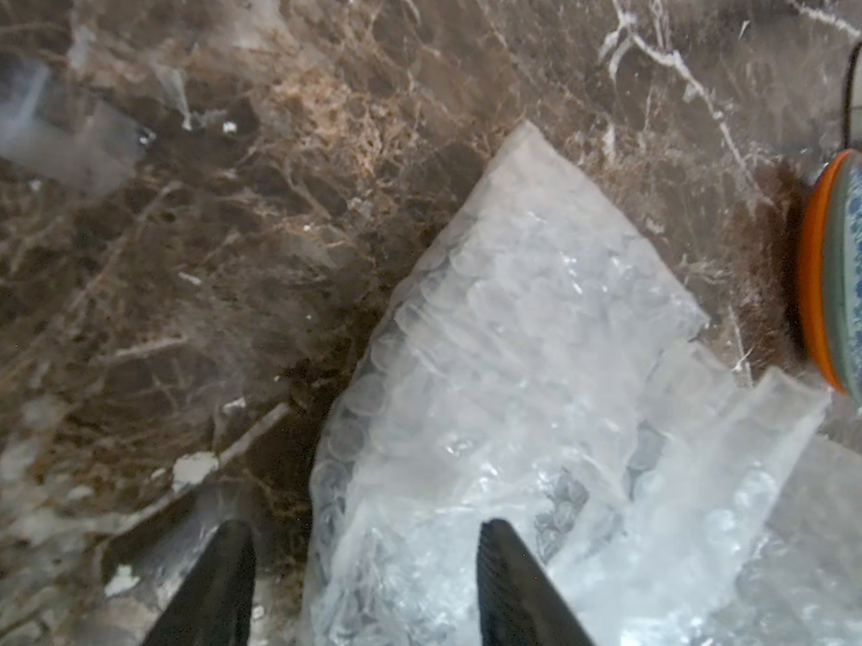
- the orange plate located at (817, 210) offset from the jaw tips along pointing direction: 21.0 cm
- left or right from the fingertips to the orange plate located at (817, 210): right
